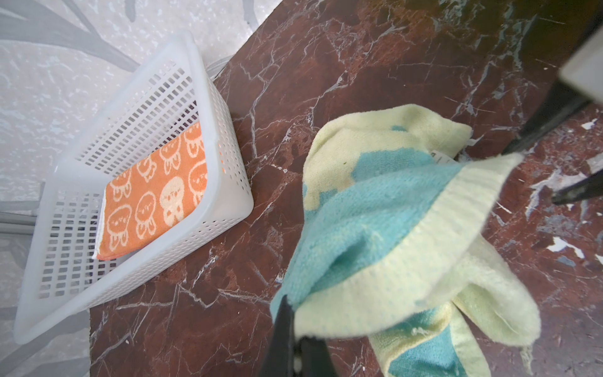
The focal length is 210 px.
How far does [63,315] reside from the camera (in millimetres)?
220

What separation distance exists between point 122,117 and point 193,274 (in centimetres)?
25.4

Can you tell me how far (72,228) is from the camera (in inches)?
13.48

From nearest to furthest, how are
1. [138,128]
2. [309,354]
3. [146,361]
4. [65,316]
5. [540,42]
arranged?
[309,354]
[540,42]
[65,316]
[146,361]
[138,128]

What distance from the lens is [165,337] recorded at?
0.290 metres

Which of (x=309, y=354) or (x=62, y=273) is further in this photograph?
(x=62, y=273)

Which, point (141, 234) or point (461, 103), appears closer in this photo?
point (461, 103)

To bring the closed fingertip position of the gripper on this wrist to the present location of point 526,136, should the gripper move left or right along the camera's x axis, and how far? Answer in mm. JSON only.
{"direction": "right", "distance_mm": 122}

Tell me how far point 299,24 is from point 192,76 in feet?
0.664

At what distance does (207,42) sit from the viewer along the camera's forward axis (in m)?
0.393

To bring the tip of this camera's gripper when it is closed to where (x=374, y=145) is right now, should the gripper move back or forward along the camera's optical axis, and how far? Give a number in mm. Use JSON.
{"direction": "forward", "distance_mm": 75}

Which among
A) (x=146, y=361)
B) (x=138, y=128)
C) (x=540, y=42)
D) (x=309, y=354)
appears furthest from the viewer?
(x=138, y=128)

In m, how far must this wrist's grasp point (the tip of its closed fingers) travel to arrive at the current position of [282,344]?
0.028

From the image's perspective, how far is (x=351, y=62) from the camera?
0.889 ft

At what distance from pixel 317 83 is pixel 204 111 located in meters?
0.156

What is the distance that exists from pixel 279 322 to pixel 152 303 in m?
0.342

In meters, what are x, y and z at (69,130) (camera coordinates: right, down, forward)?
(-0.416, -0.096, 0.381)

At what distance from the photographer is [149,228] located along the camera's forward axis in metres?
0.313

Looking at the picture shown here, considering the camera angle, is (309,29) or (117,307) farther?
(117,307)

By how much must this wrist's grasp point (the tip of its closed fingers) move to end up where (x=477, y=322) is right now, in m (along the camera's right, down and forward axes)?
(0.104, 0.023, 0.030)

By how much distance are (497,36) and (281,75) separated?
250 millimetres

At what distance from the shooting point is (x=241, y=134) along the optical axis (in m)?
0.328

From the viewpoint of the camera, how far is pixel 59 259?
312mm

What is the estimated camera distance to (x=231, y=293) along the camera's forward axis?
0.854ft

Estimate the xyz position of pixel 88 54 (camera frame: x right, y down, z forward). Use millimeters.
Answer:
(-329, -193, 328)

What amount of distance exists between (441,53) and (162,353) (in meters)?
0.480

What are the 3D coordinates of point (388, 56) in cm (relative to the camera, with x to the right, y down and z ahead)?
(10.4, -14.4, 25.0)
